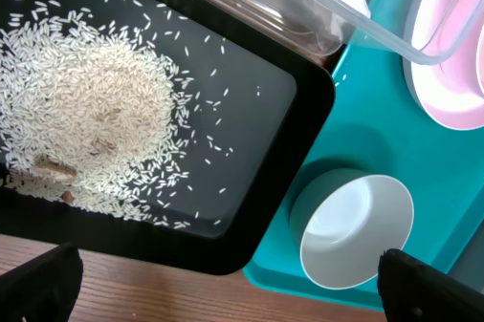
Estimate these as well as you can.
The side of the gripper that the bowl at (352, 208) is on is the right.
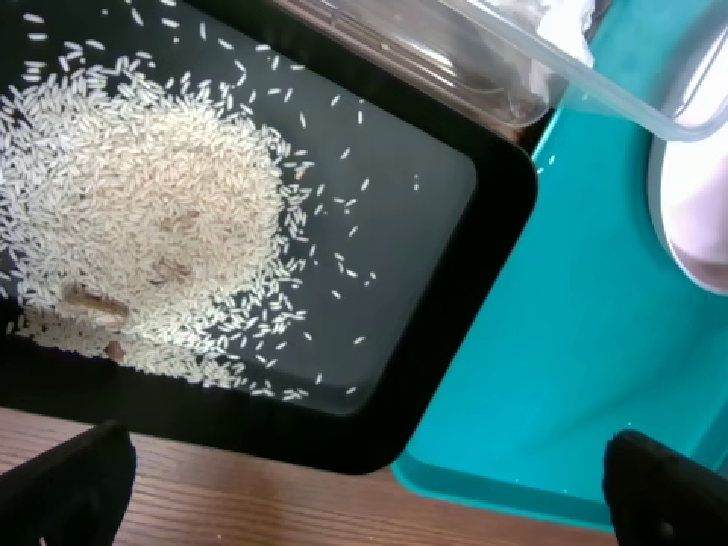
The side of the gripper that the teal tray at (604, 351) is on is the right.
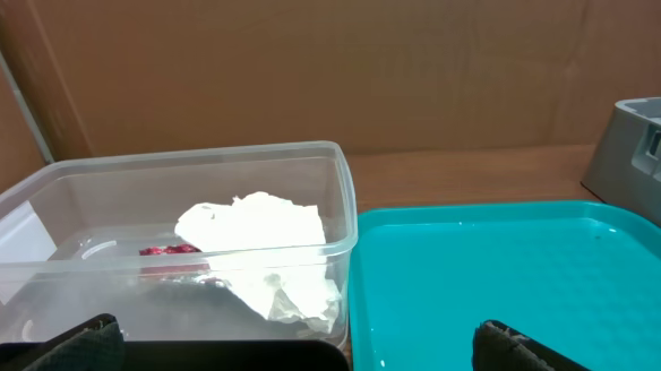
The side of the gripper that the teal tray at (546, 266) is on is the right.
